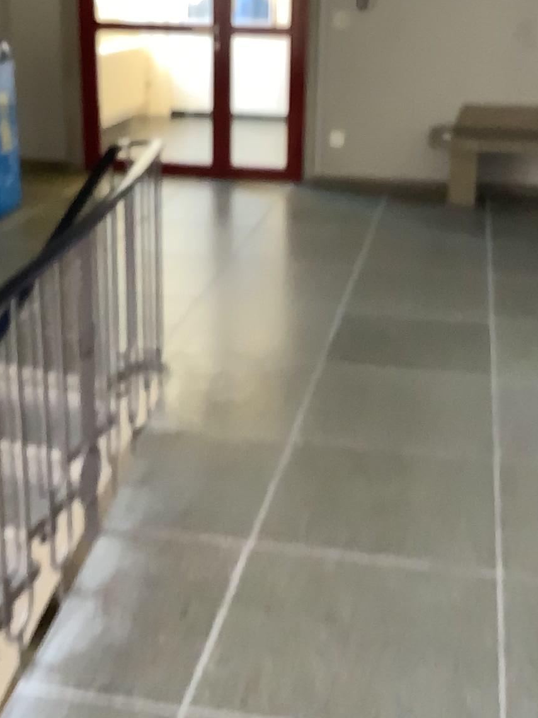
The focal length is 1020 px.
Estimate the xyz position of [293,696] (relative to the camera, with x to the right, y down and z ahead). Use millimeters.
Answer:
(55, 749, 2343)

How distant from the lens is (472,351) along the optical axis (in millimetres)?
4270

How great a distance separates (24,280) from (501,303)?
9.54 ft

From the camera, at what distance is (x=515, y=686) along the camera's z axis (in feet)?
7.83

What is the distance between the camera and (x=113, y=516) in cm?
305

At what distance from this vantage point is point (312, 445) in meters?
3.50

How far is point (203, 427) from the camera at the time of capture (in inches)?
144

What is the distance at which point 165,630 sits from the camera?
256 cm

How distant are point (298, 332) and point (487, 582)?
1.89m

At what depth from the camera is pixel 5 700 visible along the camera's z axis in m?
2.32

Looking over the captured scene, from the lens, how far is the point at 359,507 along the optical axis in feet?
10.2

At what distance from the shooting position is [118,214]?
357cm

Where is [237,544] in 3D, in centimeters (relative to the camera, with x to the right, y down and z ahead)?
(-9, 52, 292)

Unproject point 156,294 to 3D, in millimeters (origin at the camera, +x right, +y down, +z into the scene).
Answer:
(-422, -243, 3825)
